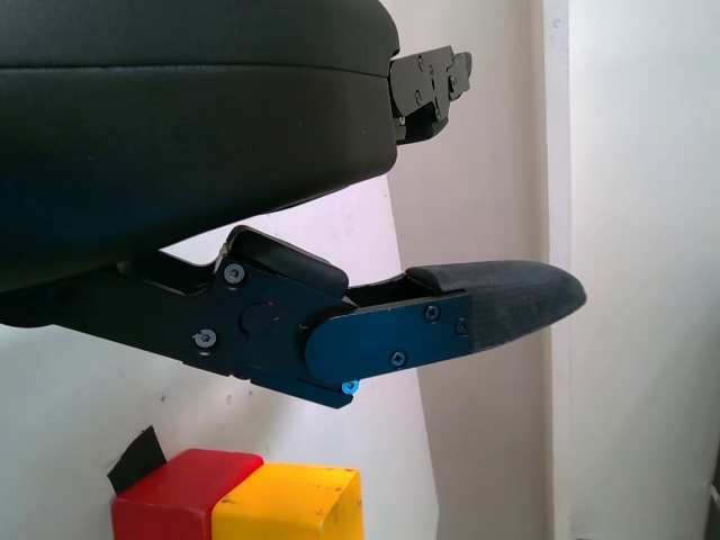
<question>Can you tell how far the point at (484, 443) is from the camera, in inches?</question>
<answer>23.1 in from the camera.</answer>
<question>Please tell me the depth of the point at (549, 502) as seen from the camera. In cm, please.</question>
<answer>About 59.5 cm.</answer>
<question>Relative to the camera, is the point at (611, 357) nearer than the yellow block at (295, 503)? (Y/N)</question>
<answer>N</answer>
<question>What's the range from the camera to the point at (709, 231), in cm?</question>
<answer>The depth is 43.0 cm.</answer>
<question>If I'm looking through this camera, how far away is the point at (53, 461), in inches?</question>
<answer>Maybe 5.4 in.</answer>
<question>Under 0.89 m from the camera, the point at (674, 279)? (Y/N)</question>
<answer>Y</answer>
